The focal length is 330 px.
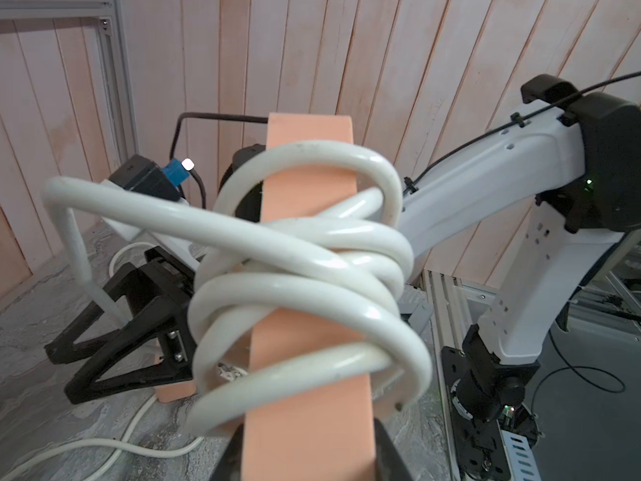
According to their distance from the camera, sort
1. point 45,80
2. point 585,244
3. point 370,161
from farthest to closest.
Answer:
point 45,80 → point 585,244 → point 370,161

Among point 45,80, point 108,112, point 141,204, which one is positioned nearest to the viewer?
point 141,204

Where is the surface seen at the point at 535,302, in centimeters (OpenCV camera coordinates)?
(23.7, 6.5, 37.0)

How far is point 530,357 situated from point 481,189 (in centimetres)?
25.6

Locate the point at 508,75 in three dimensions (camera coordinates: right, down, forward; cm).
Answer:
(31.7, -26.2, 57.5)

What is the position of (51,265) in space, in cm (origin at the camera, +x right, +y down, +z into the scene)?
(-48.8, 4.3, 57.1)

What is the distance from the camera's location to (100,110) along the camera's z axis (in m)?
0.637

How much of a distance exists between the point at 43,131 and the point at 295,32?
45.8 cm

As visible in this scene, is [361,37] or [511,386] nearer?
[511,386]

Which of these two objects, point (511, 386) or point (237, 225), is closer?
point (237, 225)

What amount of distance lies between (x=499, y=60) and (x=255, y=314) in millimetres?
652

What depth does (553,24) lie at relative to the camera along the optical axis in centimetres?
53.4

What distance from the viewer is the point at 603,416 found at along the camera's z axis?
0.561m

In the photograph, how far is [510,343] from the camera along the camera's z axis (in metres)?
0.406

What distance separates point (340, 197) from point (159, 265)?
0.652ft

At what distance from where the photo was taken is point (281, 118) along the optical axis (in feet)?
0.377

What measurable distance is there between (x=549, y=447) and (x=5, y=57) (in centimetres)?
96.7

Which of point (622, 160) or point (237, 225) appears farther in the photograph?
point (622, 160)

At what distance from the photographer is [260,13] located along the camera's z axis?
1.895 ft

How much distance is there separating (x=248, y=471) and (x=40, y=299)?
0.628 metres

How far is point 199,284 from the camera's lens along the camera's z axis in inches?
3.44

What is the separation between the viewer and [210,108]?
666 millimetres

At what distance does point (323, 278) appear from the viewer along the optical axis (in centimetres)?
7.6
